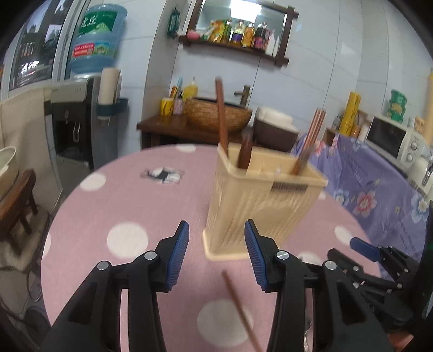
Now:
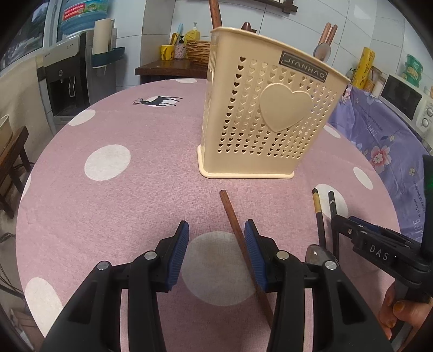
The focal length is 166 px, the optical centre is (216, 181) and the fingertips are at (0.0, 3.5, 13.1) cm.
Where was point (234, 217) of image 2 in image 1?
[233, 290]
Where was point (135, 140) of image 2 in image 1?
[149, 222]
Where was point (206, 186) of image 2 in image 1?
[210, 268]
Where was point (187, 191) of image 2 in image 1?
[195, 271]
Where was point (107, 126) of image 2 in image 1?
[119, 201]
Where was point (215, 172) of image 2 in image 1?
[218, 255]
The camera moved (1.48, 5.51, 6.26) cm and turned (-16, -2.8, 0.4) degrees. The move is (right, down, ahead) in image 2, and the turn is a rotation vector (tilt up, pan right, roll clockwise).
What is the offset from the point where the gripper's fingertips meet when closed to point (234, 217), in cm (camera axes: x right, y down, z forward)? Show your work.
In image 1: (233, 290)
Lens distortion: too large to triangulate
Estimated depth ≈ 15.9 cm
Right of the camera = (x - centre x) · depth / focal length = (234 - 216) · 15.9 / 166 = 1.7 cm
Down from the camera = (y - centre y) · depth / focal length = (217 - 181) · 15.9 / 166 = 3.4 cm
Offset = (right, down, depth) - fingertips = (1.7, 3.4, 15.9) - (0.0, 3.5, 13.1) = (1.7, -0.1, 2.8) cm
Would the fingertips close on that exact spot? no
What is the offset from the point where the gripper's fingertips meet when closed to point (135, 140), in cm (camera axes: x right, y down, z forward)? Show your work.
In image 1: (149, 222)
Lens distortion: too large to triangulate
Estimated depth ≈ 21.8 cm
Right of the camera ≈ -11.9 cm
Down from the camera ≈ -6.0 cm
Offset = (right, down, depth) - fingertips = (-11.9, -6.0, 21.8) - (0.0, 3.5, 13.1) = (-11.9, -9.5, 8.7) cm
Would the fingertips close on that exact spot? no
